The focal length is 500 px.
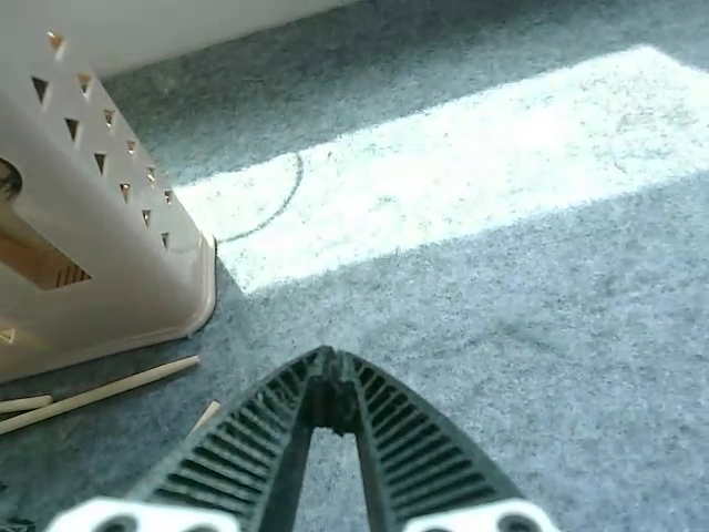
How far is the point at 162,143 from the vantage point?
0.342 m

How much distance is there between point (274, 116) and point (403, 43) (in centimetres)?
11.0

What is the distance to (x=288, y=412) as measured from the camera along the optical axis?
10.3cm

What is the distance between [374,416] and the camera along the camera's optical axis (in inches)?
4.05

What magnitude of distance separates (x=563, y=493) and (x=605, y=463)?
0.020 m

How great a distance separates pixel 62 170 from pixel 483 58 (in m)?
0.270

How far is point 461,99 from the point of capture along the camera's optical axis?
31.6 centimetres

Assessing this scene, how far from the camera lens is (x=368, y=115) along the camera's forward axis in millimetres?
322

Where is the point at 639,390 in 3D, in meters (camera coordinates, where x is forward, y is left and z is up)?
(0.199, -0.108, -0.049)

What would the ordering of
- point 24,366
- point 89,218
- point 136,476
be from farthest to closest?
point 24,366 > point 136,476 > point 89,218

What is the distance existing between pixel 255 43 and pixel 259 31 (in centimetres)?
1.7

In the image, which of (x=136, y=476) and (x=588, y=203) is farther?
(x=588, y=203)

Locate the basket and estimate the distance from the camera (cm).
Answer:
(101,255), 19.5 cm

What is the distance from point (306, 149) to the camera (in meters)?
0.314

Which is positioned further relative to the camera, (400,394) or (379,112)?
(379,112)

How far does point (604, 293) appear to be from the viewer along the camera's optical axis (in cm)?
22.5

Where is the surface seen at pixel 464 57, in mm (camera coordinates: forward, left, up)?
(340, -66, 142)

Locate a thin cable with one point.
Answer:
(293, 194)

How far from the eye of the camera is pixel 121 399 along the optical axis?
0.235m
